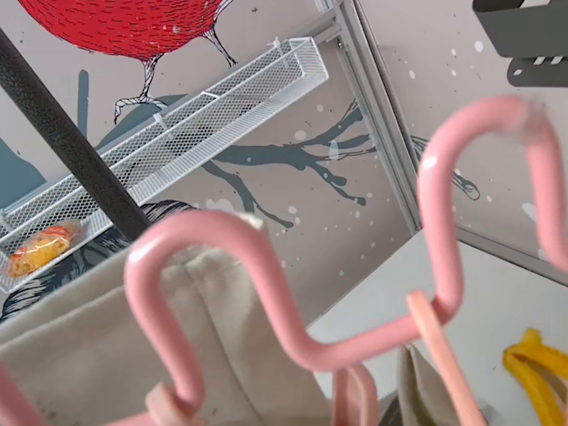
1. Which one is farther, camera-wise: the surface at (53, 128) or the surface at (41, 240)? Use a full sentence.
Depth comparison of the surface at (53, 128) and the surface at (41, 240): the farther is the surface at (41, 240).
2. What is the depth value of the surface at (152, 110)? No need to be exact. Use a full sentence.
From the lens, the surface at (152, 110) is about 66 centimetres away.
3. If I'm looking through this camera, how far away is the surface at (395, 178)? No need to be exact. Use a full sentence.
The surface at (395, 178) lies at roughly 81 centimetres from the camera.
